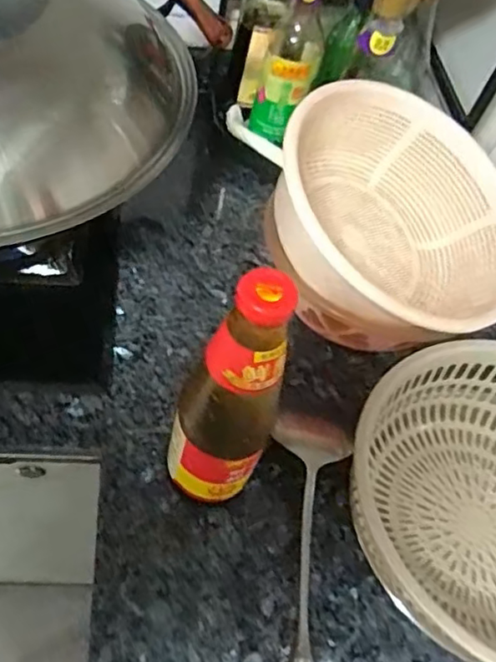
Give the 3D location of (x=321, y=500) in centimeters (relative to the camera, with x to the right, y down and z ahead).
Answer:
(6.3, 16.0, 59.5)

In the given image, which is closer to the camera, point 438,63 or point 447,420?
point 447,420

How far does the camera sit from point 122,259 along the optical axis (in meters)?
0.708

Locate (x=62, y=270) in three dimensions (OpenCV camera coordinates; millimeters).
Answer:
(-217, -70, 668)

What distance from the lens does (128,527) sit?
1.766 feet

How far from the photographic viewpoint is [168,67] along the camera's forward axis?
0.689 metres

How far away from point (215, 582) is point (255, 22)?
2.167 ft

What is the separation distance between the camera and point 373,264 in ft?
2.287

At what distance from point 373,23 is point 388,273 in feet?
0.874

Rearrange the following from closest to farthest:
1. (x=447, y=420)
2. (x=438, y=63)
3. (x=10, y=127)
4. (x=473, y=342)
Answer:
(x=10, y=127) < (x=473, y=342) < (x=447, y=420) < (x=438, y=63)

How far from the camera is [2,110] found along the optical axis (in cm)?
47.6

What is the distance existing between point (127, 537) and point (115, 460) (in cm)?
7.2

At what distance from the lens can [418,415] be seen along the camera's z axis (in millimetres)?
648

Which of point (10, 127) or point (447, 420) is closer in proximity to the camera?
point (10, 127)

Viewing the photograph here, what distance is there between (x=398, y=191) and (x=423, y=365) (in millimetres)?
242

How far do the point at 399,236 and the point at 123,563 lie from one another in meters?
0.462

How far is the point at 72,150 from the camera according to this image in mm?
531

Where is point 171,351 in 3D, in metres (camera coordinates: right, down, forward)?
(-0.089, 0.022, 0.658)

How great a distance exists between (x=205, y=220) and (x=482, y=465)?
415 mm

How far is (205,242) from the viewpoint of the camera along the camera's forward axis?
75.1 centimetres

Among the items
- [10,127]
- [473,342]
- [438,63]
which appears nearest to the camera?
[10,127]

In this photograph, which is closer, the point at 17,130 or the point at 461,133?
the point at 17,130

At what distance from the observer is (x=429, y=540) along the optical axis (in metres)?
0.591
